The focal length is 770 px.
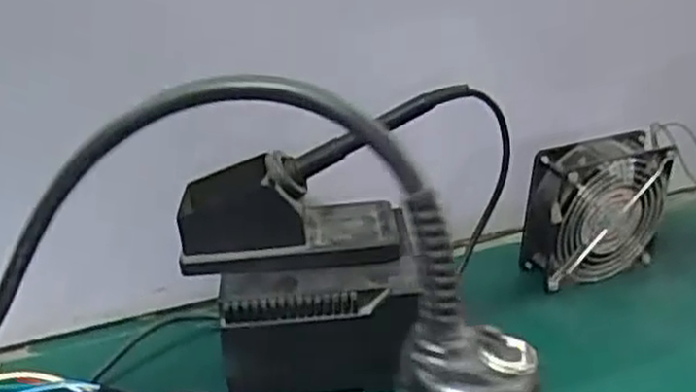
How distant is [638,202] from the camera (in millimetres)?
661

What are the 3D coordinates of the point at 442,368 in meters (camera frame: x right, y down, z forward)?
(0.025, 0.045, 0.202)

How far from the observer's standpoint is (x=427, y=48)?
2.028ft

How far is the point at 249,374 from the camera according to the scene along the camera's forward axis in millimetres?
536

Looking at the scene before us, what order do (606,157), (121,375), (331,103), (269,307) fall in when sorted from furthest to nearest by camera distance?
(606,157), (121,375), (269,307), (331,103)

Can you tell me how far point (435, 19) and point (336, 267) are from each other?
20.4 centimetres

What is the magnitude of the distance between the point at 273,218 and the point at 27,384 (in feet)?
0.681

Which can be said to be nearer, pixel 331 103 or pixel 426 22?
pixel 331 103

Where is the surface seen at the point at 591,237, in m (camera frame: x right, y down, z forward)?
(0.206, 0.035, 0.656)

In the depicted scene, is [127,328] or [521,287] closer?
[127,328]

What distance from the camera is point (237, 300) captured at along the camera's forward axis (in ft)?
1.689

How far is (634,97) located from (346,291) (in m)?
0.378

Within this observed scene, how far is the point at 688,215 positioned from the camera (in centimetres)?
74.4

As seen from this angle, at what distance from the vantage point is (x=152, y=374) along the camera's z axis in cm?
57.6

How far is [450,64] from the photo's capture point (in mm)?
646

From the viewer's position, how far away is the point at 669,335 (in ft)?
2.020

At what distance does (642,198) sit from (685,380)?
161 millimetres

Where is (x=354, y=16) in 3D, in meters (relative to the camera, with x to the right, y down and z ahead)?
(0.004, -0.129, 0.553)

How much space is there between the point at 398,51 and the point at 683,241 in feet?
1.082

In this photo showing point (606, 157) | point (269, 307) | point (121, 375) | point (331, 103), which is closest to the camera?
point (331, 103)

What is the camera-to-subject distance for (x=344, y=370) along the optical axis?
1.776 ft

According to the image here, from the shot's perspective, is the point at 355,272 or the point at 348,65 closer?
the point at 355,272

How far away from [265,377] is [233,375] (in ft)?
0.073
